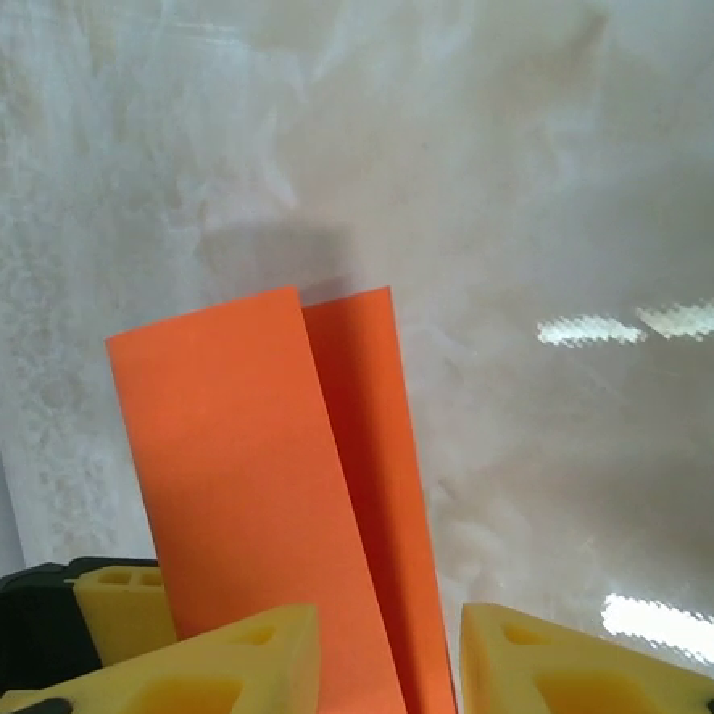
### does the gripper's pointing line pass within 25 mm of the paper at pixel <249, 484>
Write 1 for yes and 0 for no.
0

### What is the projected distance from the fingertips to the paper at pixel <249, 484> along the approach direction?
5.8 cm

